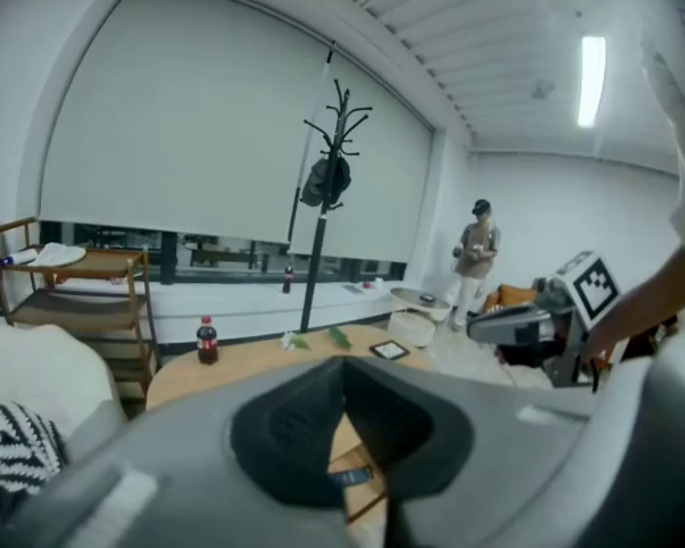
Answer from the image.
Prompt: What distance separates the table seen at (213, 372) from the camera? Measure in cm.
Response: about 51.1 centimetres

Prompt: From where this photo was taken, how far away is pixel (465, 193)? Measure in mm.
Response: about 2765 millimetres

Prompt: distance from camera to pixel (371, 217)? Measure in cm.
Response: about 192.7 centimetres

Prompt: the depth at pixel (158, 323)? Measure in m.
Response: about 0.886 metres

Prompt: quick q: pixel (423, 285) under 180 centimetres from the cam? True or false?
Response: false

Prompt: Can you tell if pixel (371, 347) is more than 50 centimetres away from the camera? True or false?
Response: true

